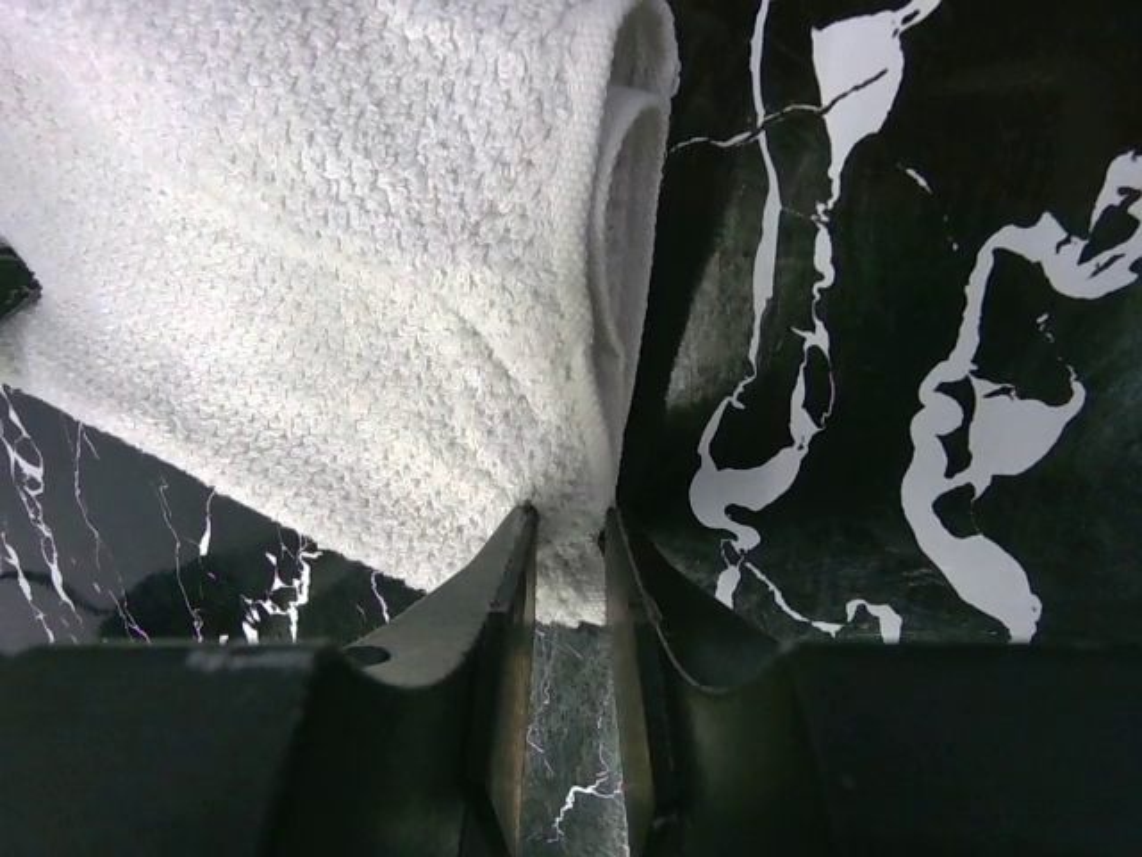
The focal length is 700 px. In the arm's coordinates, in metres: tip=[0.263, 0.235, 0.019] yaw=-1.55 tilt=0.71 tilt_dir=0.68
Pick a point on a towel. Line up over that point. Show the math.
Towel: pixel (334, 240)
Spot straight below the gripper: (569, 527)
Offset right in the image ≈ -0.050 m
Offset up in the image ≈ 0.059 m
Image right, in the arm's axes = (cos(yaw), sin(yaw)) = (cos(-1.55), sin(-1.55)) = (0.021, -1.000)
Image up, in the arm's axes = (-sin(yaw), cos(yaw)) = (1.000, 0.021)
Move = offset right × image right + offset up × image up = -0.050 × (0.021, -1.000) + 0.059 × (1.000, 0.021) = (0.058, 0.051) m
New position = tip + move = (0.263, 0.235) + (0.058, 0.051) = (0.321, 0.286) m
Distance to move = √(0.058² + 0.051²) = 0.077 m
Lined up before moving (within 0.02 m)? 0.077 ≥ 0.02, so no
